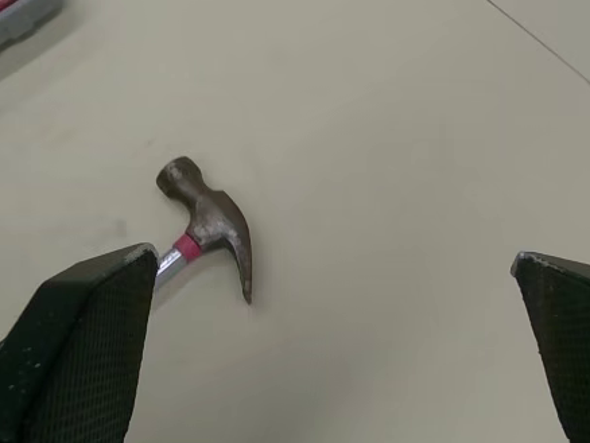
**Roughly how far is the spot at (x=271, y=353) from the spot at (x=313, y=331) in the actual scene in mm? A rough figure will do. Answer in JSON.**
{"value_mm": 20}

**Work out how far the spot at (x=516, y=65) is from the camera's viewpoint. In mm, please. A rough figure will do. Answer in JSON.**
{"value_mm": 293}

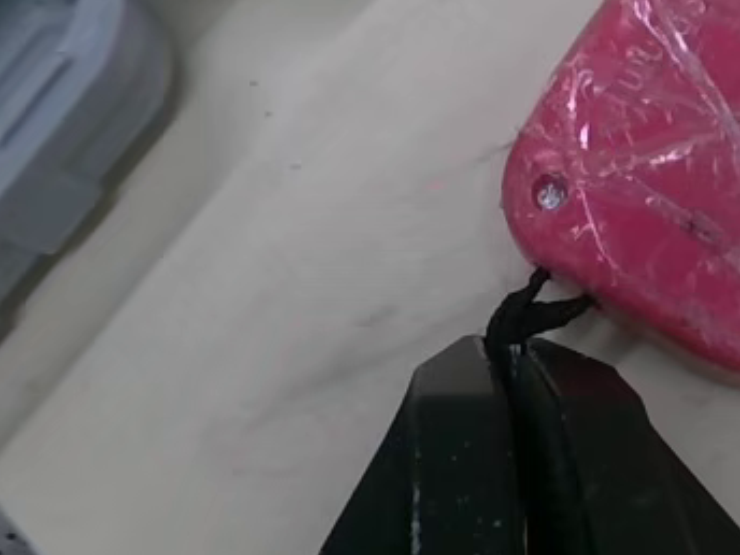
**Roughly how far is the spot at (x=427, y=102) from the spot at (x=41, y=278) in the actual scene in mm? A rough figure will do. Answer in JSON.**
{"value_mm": 65}

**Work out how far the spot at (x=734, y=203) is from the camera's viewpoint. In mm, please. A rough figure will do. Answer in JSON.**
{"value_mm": 90}

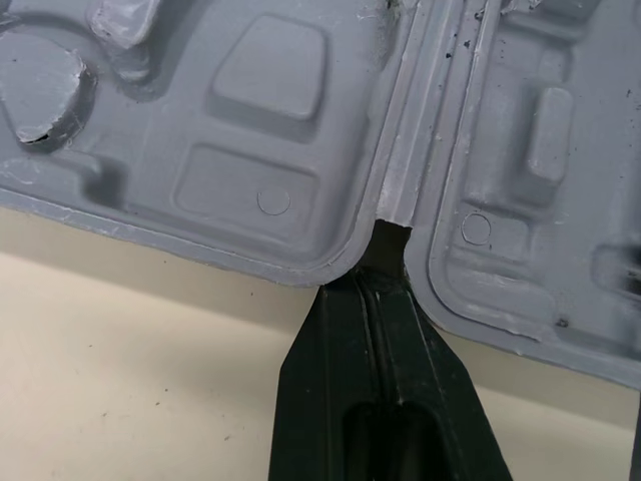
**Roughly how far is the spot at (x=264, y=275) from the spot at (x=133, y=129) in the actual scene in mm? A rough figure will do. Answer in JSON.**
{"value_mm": 52}

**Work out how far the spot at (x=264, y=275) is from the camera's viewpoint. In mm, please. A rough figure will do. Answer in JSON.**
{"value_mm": 80}

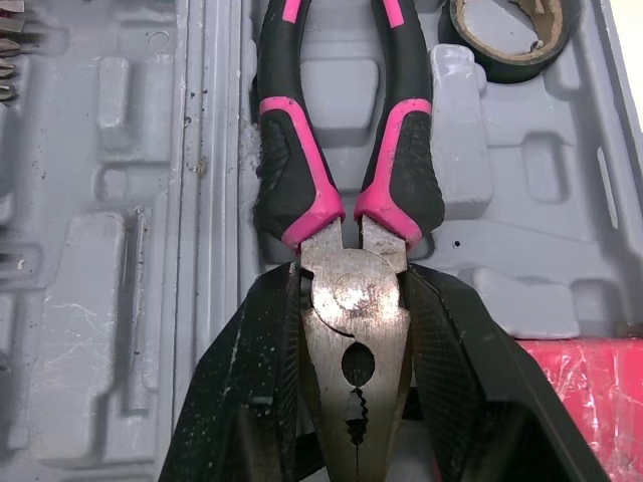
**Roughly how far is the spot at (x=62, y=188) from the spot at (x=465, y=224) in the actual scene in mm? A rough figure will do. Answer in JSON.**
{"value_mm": 122}

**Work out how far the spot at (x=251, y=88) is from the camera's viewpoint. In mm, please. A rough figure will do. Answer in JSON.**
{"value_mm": 118}

